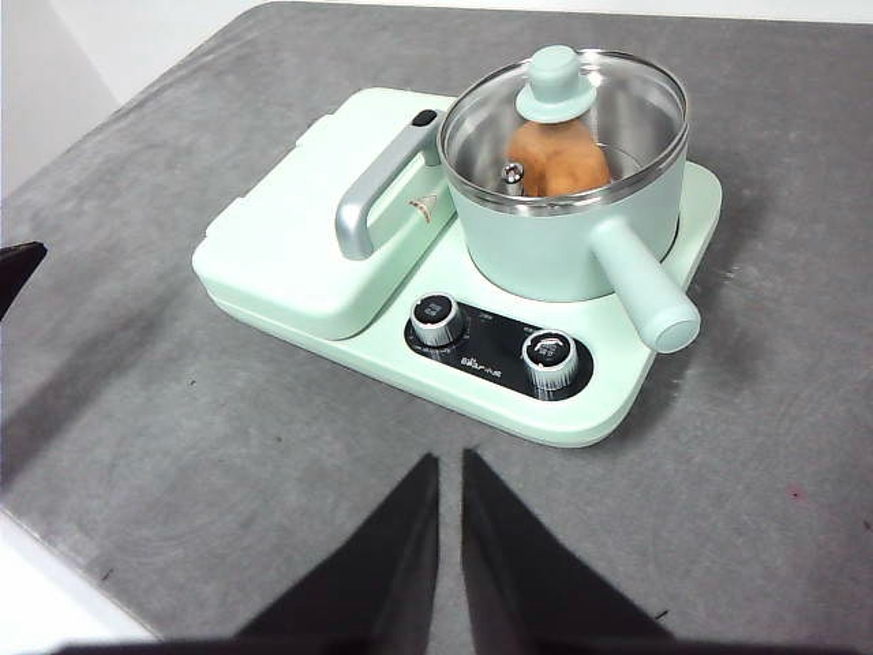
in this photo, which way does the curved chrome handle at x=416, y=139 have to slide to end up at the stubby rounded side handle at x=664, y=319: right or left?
Right
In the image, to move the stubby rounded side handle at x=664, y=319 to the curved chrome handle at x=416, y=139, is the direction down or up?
Up
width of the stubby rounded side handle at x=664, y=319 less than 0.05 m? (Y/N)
Y
